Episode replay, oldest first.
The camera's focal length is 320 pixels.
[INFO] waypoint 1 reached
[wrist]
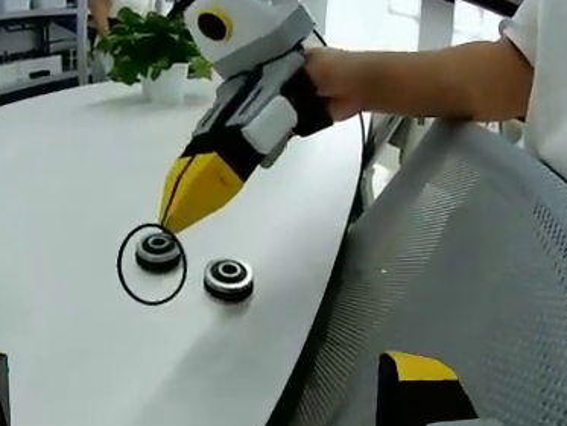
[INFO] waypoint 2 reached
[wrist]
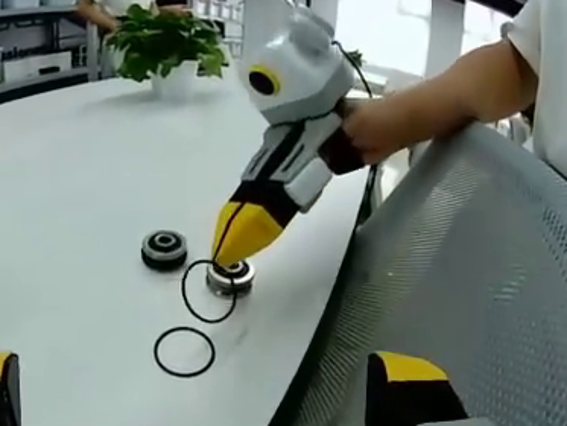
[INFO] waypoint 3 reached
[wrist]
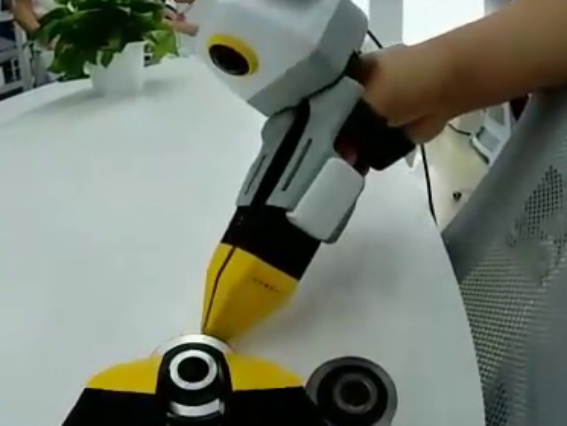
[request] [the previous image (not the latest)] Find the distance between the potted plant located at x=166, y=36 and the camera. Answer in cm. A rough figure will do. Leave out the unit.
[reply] 75
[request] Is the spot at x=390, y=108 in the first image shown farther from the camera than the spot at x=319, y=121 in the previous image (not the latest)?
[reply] Yes
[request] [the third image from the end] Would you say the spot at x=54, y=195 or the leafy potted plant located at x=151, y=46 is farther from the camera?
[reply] leafy potted plant located at x=151, y=46
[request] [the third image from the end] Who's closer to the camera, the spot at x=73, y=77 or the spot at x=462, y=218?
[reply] spot at x=462, y=218
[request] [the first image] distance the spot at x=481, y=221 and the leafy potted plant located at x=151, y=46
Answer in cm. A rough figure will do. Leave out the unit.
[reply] 88
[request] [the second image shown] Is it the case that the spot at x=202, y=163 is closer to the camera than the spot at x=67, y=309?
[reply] No
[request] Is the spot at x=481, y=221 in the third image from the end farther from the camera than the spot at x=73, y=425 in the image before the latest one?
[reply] Yes
